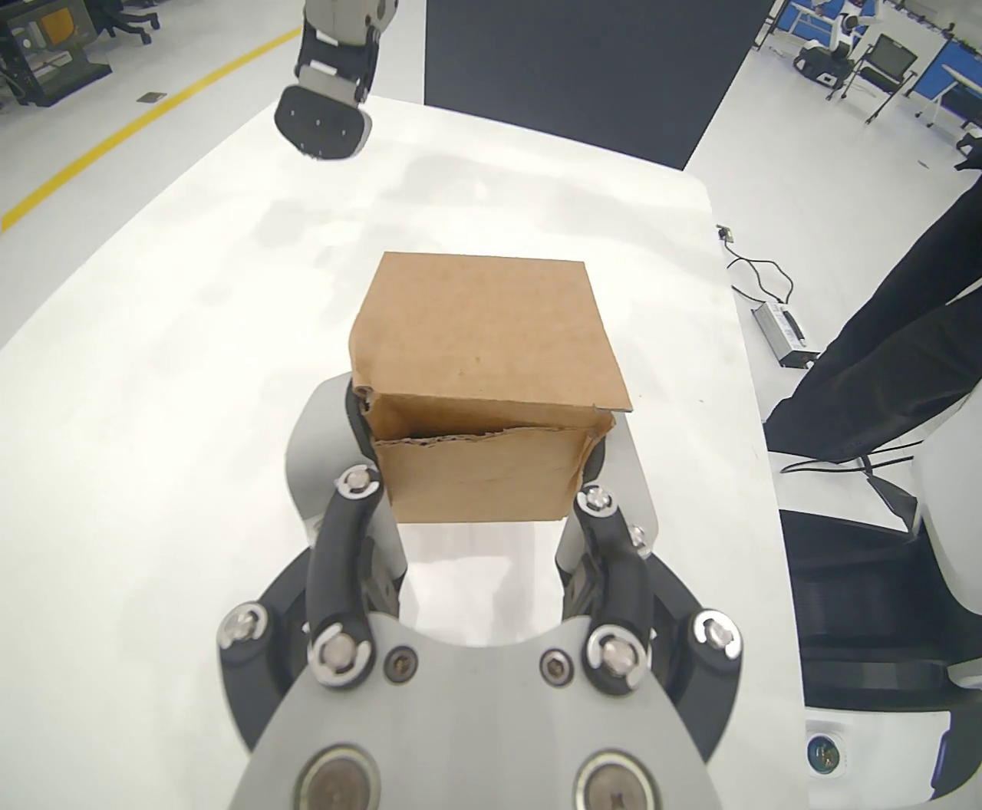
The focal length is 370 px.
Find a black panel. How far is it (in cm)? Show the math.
Location: (568, 69)
Edge pixels: (424, 85), (730, 85)
Apparent span = 730 − 424 = 306 px
Actual span ≈ 75.1 cm
Distance from the camera = focal length × actual span / apparent span = 370 × 75.1 / 306 = 90.8 cm
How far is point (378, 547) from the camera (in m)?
0.08
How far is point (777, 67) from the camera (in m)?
4.10
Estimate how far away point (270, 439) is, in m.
0.24
